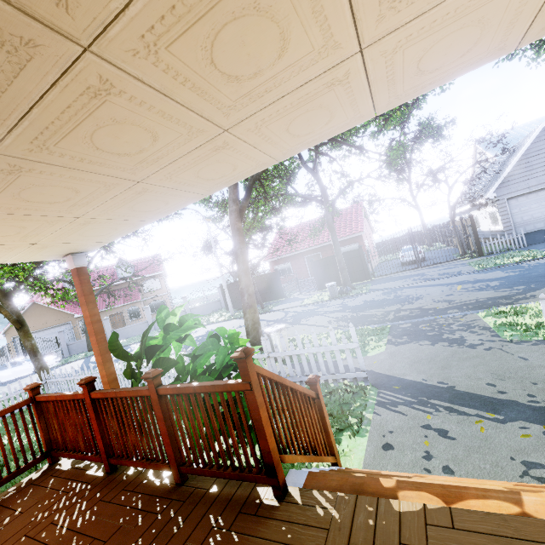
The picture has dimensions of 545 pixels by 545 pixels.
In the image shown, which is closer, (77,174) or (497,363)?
(77,174)

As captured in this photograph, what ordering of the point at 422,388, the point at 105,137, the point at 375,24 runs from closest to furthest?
the point at 375,24, the point at 105,137, the point at 422,388

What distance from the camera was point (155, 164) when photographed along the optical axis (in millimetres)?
2250

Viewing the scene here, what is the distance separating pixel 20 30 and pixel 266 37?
98 centimetres

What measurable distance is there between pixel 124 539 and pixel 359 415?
3.16m

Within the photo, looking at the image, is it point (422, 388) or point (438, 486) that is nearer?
point (438, 486)

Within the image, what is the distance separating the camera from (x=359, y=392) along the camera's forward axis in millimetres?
4969

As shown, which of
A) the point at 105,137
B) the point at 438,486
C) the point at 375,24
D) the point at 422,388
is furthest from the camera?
the point at 422,388

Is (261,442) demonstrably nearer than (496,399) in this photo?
Yes

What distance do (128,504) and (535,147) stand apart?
24196 millimetres

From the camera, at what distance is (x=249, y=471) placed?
7.20ft

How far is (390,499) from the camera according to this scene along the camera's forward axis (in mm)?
1844

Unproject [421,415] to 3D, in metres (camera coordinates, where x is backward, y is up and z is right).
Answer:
(-3.82, -2.01, 2.10)

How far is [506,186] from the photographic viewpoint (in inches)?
681

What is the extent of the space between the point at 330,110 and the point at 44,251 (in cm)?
412

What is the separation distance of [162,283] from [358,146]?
3266cm

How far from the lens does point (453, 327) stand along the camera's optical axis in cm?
700

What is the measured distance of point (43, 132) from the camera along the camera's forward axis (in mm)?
1542

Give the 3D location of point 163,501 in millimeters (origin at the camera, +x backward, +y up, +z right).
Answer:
(-2391, -2013, -953)

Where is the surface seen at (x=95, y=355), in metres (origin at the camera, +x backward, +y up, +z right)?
(-4.37, -1.33, -2.83)

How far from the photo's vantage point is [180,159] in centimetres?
228

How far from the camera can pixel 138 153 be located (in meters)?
2.02

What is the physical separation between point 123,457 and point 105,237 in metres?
2.80
